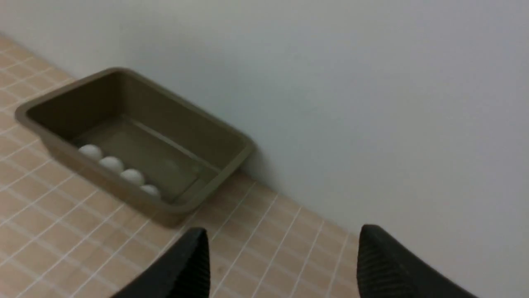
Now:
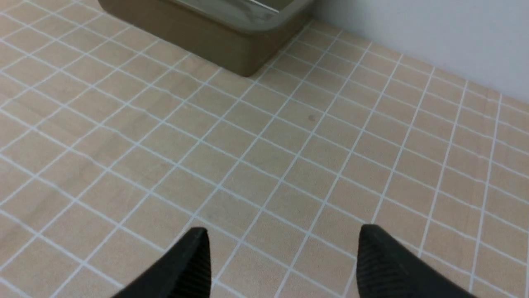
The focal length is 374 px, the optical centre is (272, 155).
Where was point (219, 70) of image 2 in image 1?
[147, 222]
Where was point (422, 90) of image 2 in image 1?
[311, 242]
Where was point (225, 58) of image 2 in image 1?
[153, 215]
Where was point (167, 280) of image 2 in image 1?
on the gripper
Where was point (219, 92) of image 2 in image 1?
[145, 245]
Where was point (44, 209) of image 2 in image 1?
out of view
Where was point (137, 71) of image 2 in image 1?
[76, 223]
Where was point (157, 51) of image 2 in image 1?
[95, 201]
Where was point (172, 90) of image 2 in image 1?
[104, 243]
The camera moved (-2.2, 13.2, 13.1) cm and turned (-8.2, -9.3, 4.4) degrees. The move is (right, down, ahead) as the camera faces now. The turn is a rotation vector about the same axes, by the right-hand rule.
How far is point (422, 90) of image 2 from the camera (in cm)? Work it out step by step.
Same point in image 1: (311, 242)
Lens distortion: small
Corrected for the turn = (311, 242) rotated by (8.2, 9.3, -4.4) degrees = (377, 183)
Parallax in y = 183 - 90 = 93 px
Pixels from centre = 183 - 155 = 28 px
Depth = (focal length * move down - pixels from centre * move ahead) / parallax = (374 * 13.2 - 28 * 13.1) / 93 = (4936.8 - 366.8) / 93 = 4570 / 93 = 49.1 cm
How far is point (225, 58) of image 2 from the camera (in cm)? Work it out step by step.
Same point in image 1: (153, 215)
Lens distortion: small
Corrected for the turn = (153, 215) rotated by (8.2, 9.3, -4.4) degrees = (221, 166)
Parallax in y = 166 - 58 = 108 px
Pixels from centre = 166 - 155 = 11 px
Depth = (focal length * move down - pixels from centre * move ahead) / parallax = (374 * 13.2 - 11 * 13.1) / 108 = (4936.8 - 144.1) / 108 = 4792.7 / 108 = 44.4 cm
